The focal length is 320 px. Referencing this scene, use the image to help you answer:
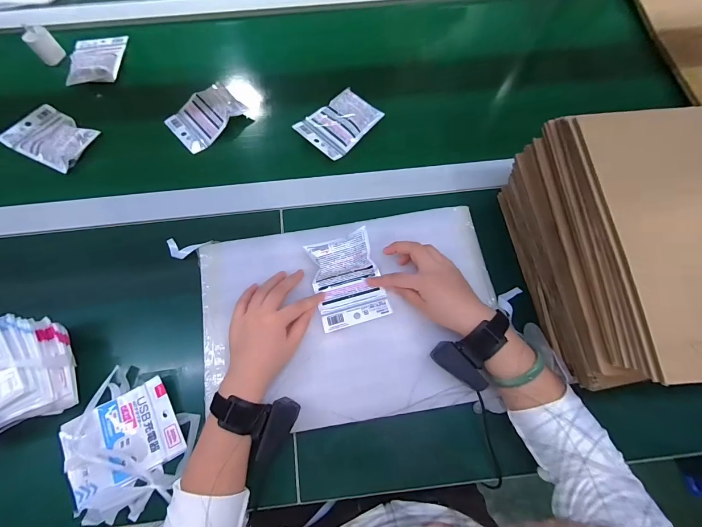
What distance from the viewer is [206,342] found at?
43.3 cm

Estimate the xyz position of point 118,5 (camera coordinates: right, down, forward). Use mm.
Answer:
(-483, -532, 661)

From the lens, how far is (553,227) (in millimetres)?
398

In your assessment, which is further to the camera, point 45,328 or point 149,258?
point 149,258

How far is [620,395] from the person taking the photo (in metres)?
0.510

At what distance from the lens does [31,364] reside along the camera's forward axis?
36.2 cm

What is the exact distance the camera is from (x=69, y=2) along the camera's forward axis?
0.647 meters

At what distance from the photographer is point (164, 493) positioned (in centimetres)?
37.8

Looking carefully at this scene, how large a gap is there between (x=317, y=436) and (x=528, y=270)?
0.388m

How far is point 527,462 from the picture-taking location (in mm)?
388

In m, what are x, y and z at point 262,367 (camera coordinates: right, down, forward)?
(-0.106, 0.125, 0.382)

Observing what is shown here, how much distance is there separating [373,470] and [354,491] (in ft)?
0.126

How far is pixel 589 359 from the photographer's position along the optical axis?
1.184 feet

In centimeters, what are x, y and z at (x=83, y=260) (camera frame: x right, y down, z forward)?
(-45.9, -0.6, 53.9)

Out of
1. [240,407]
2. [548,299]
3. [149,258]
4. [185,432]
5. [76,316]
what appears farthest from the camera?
[149,258]

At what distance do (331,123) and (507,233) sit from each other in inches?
13.36

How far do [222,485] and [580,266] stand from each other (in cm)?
47.3

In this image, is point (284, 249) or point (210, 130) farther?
point (210, 130)

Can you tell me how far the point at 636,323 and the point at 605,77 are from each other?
2.243ft

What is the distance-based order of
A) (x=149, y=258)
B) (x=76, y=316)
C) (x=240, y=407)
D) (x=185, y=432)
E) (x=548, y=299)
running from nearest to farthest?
(x=240, y=407) → (x=185, y=432) → (x=548, y=299) → (x=76, y=316) → (x=149, y=258)

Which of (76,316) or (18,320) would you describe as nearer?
(18,320)

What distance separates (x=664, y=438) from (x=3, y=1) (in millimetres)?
1398

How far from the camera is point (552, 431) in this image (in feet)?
1.246
